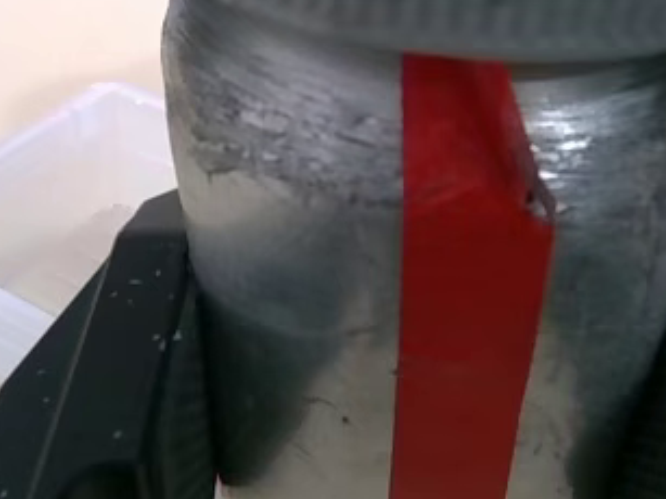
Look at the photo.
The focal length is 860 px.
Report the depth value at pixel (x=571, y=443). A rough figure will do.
The depth is 0.07 m.
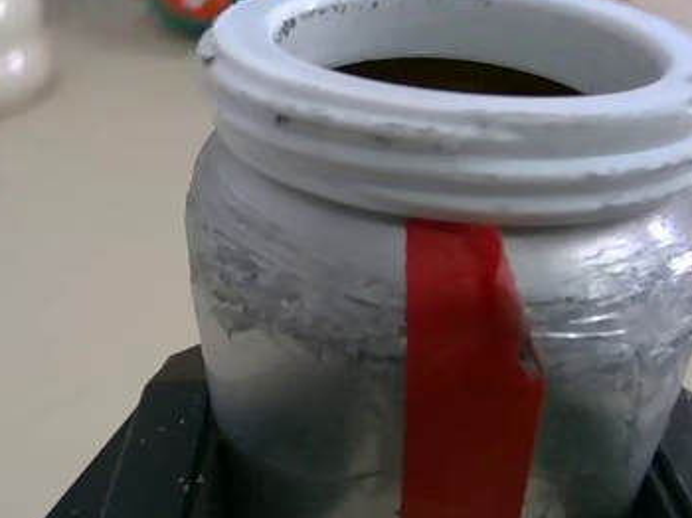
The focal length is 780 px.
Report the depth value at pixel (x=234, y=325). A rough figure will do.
The depth is 0.06 m.
